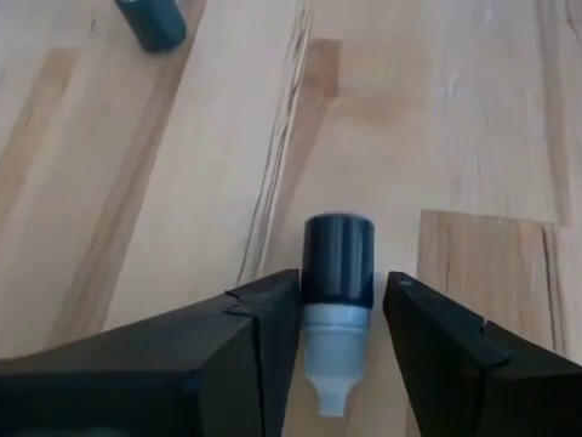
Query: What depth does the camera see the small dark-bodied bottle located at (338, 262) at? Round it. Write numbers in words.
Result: nine centimetres
